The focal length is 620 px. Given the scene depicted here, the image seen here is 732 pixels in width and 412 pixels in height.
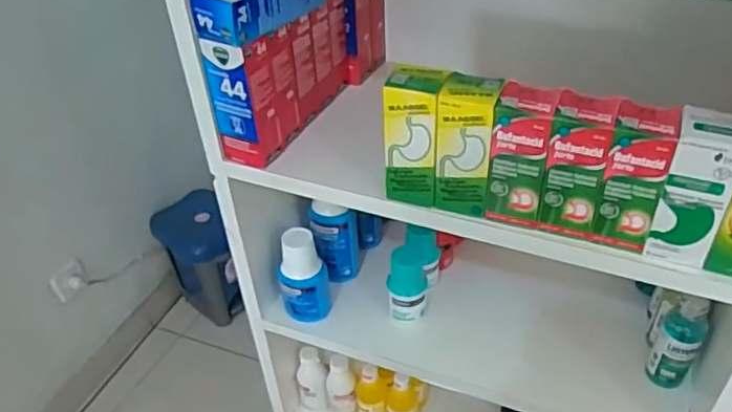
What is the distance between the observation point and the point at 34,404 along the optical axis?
155.0 centimetres

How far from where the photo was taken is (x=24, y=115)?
4.551 ft

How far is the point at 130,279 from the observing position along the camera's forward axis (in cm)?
175.5

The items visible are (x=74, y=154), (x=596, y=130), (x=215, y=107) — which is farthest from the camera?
(x=74, y=154)

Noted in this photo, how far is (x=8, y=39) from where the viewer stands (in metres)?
1.292

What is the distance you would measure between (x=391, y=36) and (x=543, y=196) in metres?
0.337

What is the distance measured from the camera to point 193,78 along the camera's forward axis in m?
0.549

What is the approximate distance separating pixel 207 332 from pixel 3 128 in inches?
29.75

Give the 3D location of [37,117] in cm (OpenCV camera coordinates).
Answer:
(-69.2, -18.3, 141.5)

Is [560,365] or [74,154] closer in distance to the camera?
[560,365]

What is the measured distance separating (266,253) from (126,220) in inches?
45.09

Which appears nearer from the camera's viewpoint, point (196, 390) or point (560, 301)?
point (560, 301)

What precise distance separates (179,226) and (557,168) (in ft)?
4.859

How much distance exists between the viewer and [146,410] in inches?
64.97

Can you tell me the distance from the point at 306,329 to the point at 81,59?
1.037 meters

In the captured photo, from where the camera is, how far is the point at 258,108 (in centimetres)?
54.7

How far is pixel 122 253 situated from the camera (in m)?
1.719

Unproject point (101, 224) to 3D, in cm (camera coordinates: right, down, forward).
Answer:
(-66.3, 5.2, 164.3)

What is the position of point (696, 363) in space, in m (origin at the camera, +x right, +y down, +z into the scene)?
(0.343, 0.162, 0.597)

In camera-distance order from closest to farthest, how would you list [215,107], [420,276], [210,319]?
[215,107] → [420,276] → [210,319]

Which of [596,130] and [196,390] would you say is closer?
[596,130]

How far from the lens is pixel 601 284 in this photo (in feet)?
2.339

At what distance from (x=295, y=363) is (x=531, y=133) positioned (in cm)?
50.7
